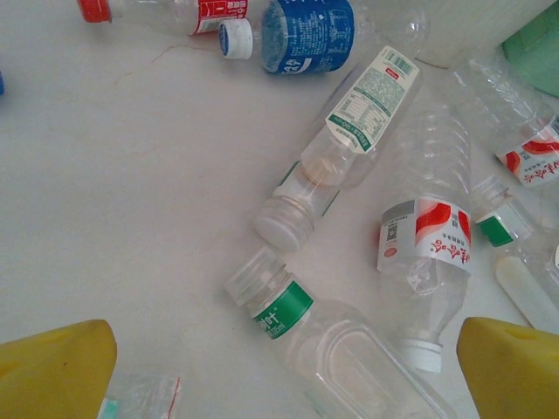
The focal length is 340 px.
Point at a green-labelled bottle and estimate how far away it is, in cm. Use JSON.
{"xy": [300, 326], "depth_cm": 20.5}
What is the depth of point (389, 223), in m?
0.27
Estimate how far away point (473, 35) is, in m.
0.36
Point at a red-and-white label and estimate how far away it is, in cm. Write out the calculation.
Position in the image: (425, 240)
Edges: (380, 234), (469, 233)
Size in pixels = sqrt((469 - 380)**2 + (234 - 233)**2) = 89 px
Real size ~ 6.5 cm
Depth = focal length * real size / size in pixels = 340 * 6.5 / 89 = 24.8 cm
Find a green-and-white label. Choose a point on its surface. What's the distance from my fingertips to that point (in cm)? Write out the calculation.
Where the fingertips would meet: pixel (285, 336), depth ~ 9.4 cm
Green-and-white label: pixel (367, 100), depth ~ 26.4 cm
Forward = object depth - fingertip depth = 26.4 - 9.4 = 17.0 cm
Right of the fingertips ~ 6.6 cm
Down from the fingertips ~ -11.8 cm
Distance = sqrt(forward**2 + right**2 + down**2) = sqrt(17.0**2 + 6.6**2 + (-11.8)**2) = 21.7 cm
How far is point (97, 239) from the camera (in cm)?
22.9
